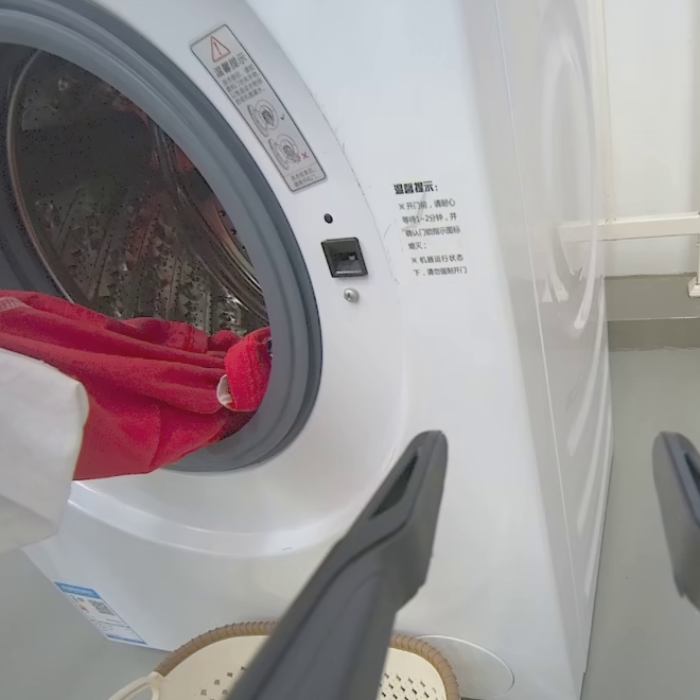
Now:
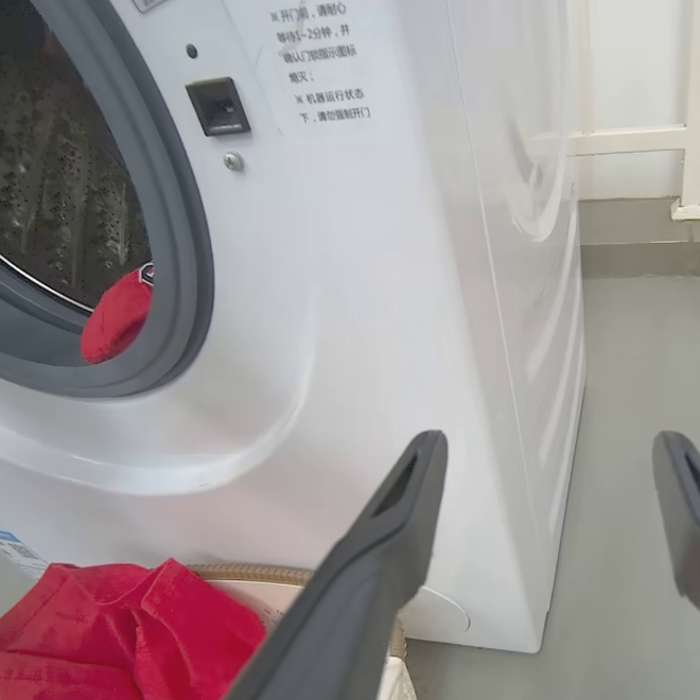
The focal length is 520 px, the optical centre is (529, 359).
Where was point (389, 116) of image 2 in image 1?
[481, 271]
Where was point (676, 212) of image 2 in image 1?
[693, 289]
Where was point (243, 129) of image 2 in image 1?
[362, 273]
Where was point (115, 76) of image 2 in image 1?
[267, 233]
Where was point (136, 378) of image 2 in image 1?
[240, 456]
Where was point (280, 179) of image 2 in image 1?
[387, 308]
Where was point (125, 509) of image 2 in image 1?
[211, 569]
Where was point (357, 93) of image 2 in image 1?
[458, 257]
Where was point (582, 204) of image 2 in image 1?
[607, 281]
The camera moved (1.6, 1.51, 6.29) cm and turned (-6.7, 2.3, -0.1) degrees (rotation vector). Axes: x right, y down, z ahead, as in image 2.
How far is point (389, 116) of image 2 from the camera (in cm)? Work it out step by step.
Match in image 1: (481, 271)
Lens distortion: small
Without the rotation = (481, 271) rotated by (6.7, -2.3, 0.1) degrees = (458, 206)
Disparity in y = 206 - 116 = 90 px
Pixels from centre = 206 - 359 = -153 px
Depth = (focal length * move down - pixels from centre * move ahead) / disparity = (520 * 1.51 - (-153) * 6.29) / 90 = (785.2 - (-962.37)) / 90 = 1747.57 / 90 = 19.4 cm
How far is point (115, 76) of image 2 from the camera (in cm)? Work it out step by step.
Match in image 1: (267, 233)
Lens distortion: too large to triangulate
Depth ~ 21.1 cm
